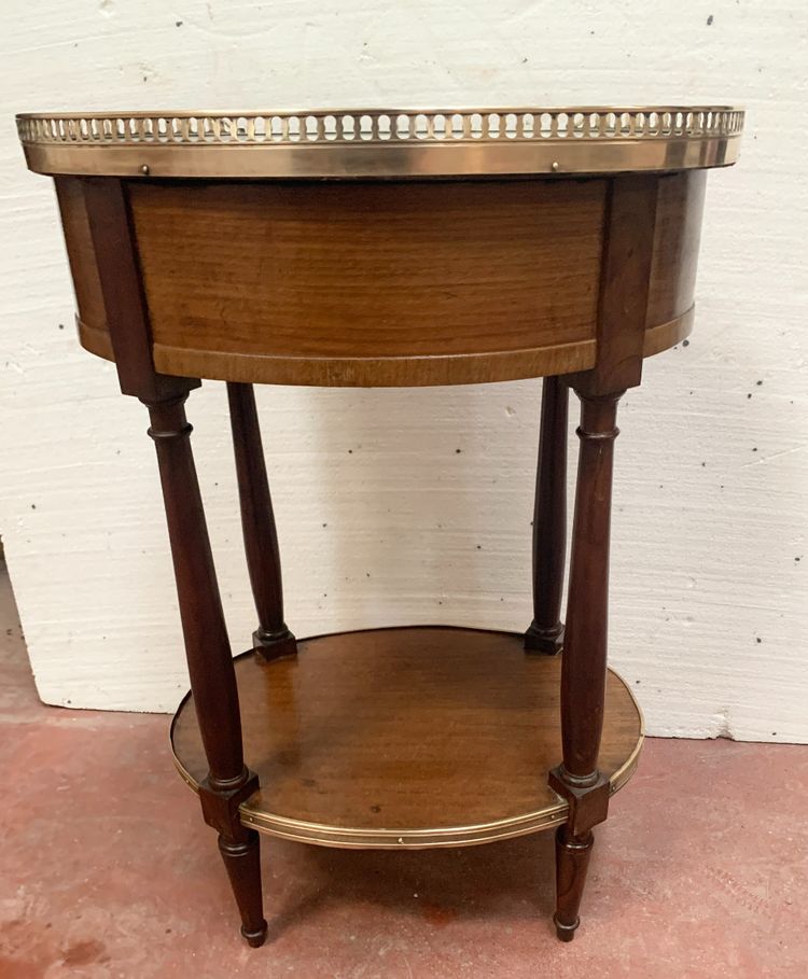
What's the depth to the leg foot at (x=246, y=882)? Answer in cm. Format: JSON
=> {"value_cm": 119.3}
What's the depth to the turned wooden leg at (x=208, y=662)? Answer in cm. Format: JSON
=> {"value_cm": 110.5}
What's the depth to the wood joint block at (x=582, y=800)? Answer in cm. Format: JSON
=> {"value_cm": 114.1}
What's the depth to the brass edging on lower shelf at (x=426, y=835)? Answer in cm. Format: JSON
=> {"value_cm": 113.1}
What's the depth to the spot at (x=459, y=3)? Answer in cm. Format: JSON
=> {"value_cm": 124.3}
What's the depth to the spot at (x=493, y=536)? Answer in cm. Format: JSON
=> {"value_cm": 146.2}
